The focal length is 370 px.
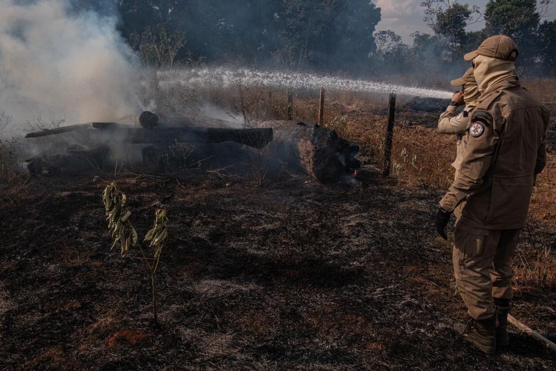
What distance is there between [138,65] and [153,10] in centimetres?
1285

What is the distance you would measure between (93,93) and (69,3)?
10.4ft

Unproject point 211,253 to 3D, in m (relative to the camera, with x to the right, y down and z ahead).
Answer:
(-0.73, 0.74, 4.03)

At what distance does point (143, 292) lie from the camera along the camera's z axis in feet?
10.6

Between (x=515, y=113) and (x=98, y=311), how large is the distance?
3.37 metres

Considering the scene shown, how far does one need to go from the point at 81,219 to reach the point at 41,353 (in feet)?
8.19

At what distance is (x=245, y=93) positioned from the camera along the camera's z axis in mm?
11692

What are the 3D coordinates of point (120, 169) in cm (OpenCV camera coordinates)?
(-280, -28, 656)

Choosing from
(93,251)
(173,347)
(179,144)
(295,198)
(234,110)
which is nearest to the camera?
(173,347)

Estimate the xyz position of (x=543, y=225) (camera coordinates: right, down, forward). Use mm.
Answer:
(3422, 513, 4746)

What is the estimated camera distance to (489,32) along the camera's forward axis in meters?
21.8

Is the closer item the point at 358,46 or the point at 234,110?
the point at 234,110

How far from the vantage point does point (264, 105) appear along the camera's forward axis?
9664mm

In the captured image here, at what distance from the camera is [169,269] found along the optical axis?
12.0ft

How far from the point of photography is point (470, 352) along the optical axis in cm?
259

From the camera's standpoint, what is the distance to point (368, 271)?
3.66 m

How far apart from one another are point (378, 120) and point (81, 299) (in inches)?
394

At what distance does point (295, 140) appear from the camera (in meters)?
6.81

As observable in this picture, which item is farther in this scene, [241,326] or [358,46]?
[358,46]

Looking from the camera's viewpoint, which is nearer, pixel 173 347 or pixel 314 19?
pixel 173 347

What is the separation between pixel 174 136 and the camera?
6.89 meters

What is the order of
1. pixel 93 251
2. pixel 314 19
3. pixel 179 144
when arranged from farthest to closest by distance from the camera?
pixel 314 19 → pixel 179 144 → pixel 93 251

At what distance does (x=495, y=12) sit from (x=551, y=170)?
18827 millimetres
